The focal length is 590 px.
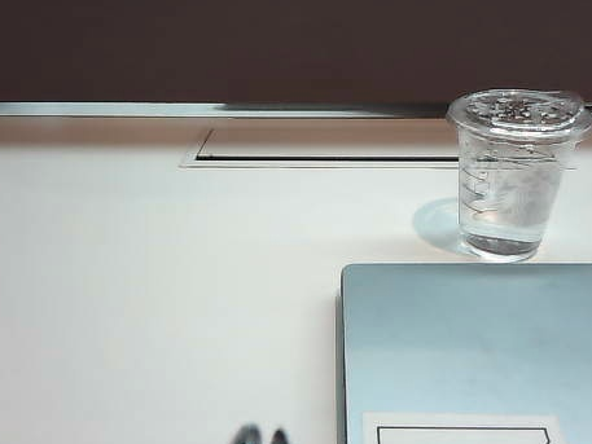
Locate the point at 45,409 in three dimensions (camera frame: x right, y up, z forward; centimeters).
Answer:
(-13.2, -9.9, 32.0)

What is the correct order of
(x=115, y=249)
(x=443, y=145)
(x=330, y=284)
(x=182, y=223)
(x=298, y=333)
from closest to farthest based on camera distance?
(x=298, y=333) < (x=330, y=284) < (x=115, y=249) < (x=182, y=223) < (x=443, y=145)

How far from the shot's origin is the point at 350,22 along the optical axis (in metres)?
0.661

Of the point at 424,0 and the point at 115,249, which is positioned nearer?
the point at 115,249

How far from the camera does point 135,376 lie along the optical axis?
338 millimetres

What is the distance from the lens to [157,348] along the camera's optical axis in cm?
35.8

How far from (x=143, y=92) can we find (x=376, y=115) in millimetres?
286

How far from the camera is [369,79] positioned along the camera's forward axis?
0.693m

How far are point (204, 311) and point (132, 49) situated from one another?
0.425 meters

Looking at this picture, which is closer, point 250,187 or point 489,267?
point 489,267

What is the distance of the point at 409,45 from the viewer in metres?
0.669

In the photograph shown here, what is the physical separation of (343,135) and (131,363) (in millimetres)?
400

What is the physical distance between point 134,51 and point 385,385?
1.782 ft

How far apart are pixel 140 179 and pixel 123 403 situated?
29.7 centimetres

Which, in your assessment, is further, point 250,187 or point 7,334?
point 250,187

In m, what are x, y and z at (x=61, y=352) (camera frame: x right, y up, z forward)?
(-0.139, -0.078, 0.359)

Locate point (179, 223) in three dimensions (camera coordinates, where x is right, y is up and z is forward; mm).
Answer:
(-97, -1, 497)

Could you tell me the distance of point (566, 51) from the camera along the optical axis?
657mm

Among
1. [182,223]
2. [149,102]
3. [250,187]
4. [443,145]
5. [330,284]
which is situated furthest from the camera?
[149,102]

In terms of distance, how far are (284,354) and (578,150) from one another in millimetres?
432

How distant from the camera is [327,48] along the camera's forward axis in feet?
2.225

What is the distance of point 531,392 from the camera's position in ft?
0.956

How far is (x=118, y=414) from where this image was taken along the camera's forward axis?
0.314 meters
